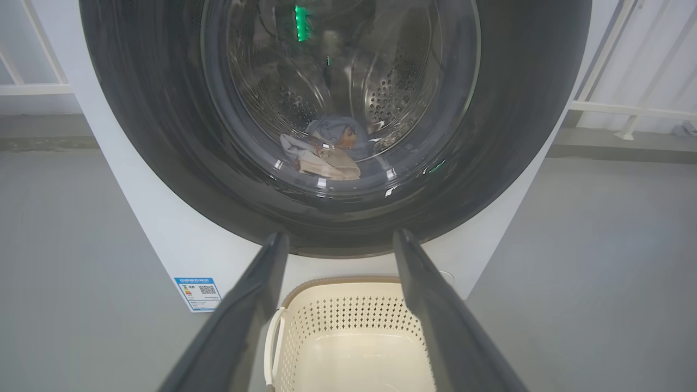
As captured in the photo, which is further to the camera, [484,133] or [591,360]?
[591,360]

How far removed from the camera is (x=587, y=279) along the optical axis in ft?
2.07

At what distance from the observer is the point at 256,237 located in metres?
0.36

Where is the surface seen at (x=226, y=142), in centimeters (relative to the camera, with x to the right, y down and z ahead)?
(-14.1, -5.5, 31.0)

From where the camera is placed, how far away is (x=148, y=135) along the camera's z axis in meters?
0.27

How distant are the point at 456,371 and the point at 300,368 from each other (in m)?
0.49

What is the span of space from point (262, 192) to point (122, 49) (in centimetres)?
19.3

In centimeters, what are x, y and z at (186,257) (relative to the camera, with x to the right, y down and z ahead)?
(-25.9, 11.1, 42.3)

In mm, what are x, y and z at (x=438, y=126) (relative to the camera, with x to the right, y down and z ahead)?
(115, -80, 334)

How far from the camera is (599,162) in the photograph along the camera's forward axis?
1.17 meters

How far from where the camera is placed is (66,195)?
0.72 m

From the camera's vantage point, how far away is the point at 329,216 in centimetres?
36.3

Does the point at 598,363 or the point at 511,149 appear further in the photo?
the point at 598,363

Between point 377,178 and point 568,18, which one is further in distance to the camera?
point 377,178

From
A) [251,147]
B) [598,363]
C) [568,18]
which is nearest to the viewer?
[568,18]

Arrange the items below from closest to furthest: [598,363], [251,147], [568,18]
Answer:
[568,18] → [251,147] → [598,363]

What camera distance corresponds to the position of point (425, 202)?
351mm

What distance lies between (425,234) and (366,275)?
0.552 ft

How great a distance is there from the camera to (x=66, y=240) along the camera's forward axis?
63.2 cm

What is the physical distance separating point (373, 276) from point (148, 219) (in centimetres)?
36.1

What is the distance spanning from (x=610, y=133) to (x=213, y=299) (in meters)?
1.67

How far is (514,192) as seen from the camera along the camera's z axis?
39.8 cm

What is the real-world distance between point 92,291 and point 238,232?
483 mm
